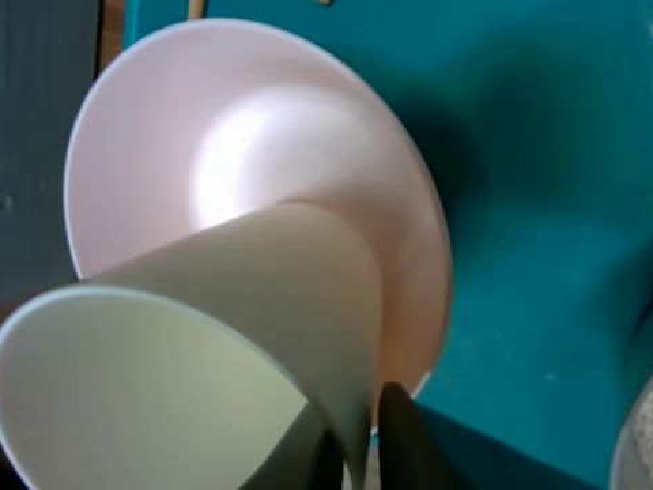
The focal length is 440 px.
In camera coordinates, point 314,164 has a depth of 148 mm.
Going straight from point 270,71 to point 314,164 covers 32 mm.
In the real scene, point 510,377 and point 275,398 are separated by 81 mm, point to point.
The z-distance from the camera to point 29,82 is 164 mm.
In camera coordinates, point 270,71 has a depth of 132 mm.
